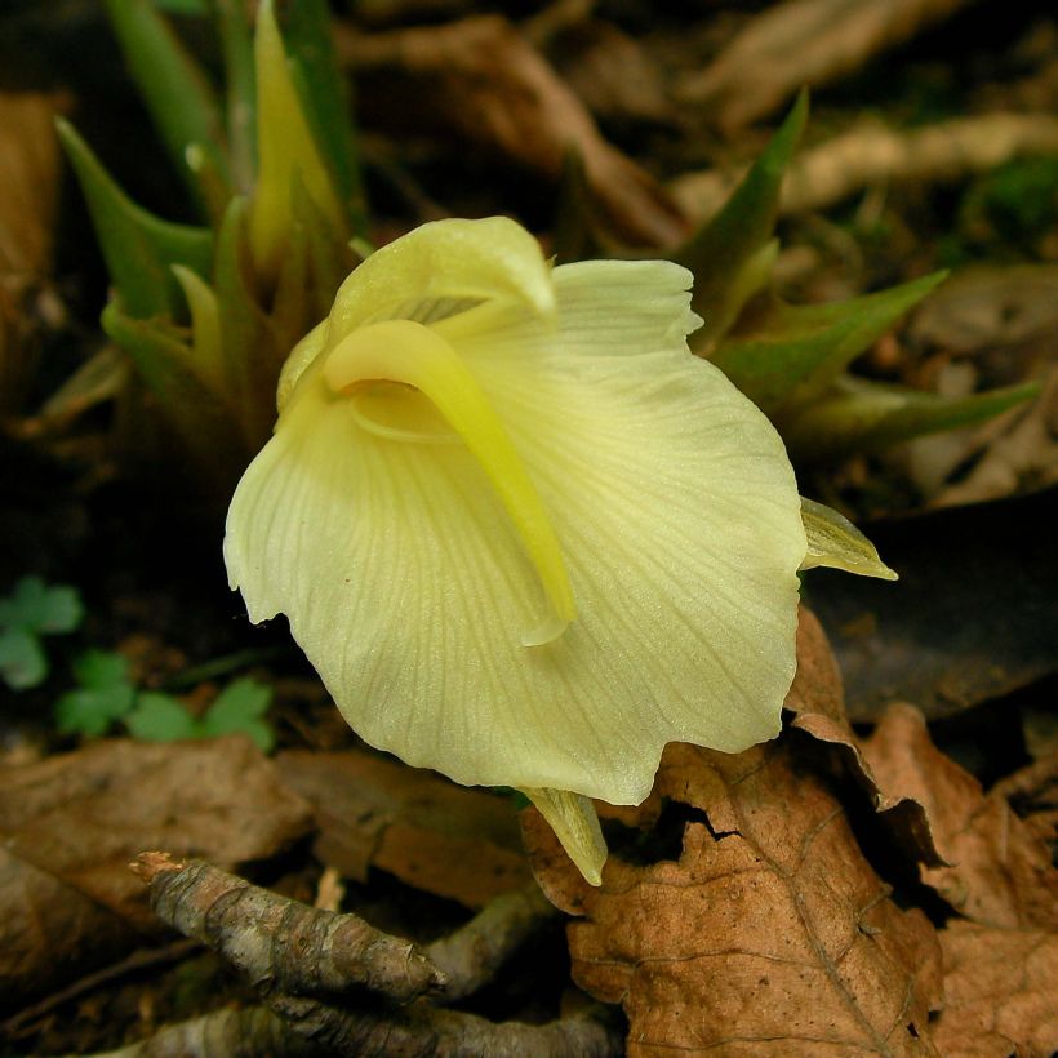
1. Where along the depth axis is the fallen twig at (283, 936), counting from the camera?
That's 5.6 inches.
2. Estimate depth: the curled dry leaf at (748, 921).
I'd estimate 5.8 inches.
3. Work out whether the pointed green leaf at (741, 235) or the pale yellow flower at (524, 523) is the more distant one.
The pointed green leaf.
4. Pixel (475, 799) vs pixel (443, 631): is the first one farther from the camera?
Yes
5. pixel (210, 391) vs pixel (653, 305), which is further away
The more distant is pixel (210, 391).
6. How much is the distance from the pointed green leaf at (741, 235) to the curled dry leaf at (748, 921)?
Best guess: 3.4 inches.
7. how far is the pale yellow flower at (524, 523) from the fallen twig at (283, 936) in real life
Best guess: 1.7 inches.
